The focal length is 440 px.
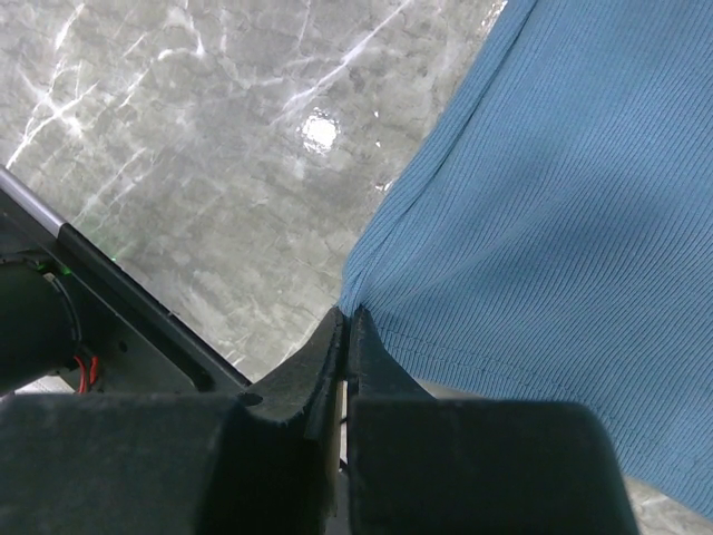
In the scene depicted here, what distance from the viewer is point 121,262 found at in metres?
0.23

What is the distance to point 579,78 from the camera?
13.4 centimetres

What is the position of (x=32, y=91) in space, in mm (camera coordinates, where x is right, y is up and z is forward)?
(-166, 86, 216)

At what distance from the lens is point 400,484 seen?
1.17 inches

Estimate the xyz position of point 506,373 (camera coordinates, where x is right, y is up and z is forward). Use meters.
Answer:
(0.052, -0.040, 0.162)

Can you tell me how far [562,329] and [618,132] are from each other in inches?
2.63

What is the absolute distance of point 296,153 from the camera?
0.17 metres

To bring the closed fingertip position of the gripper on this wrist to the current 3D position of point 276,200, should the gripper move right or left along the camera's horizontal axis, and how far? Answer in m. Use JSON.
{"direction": "left", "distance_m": 0.032}

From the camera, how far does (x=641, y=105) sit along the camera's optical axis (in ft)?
0.43

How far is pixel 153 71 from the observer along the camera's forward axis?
188 mm

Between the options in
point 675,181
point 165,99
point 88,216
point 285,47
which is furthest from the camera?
point 88,216

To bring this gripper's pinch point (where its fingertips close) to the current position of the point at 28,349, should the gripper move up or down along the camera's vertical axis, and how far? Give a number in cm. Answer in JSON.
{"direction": "down", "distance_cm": 2.1}

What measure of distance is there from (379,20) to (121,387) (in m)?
0.22

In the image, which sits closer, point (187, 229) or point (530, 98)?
point (530, 98)

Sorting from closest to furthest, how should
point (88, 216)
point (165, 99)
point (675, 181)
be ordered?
point (675, 181), point (165, 99), point (88, 216)

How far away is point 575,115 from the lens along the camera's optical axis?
137 mm

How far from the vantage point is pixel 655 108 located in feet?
0.42

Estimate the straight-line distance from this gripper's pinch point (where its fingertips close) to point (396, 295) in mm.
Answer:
20

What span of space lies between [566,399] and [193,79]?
0.637 feet

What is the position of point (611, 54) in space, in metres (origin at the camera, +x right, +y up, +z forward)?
(0.074, 0.064, 0.130)

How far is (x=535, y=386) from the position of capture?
0.16 m

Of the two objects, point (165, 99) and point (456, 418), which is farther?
point (165, 99)

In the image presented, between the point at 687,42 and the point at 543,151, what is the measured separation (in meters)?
0.05

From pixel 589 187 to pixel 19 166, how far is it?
0.908 feet

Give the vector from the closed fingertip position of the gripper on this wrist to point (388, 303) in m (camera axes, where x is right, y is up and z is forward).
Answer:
(0.014, 0.005, 0.011)

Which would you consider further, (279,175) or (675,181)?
(279,175)

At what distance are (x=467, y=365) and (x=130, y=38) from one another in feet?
0.64
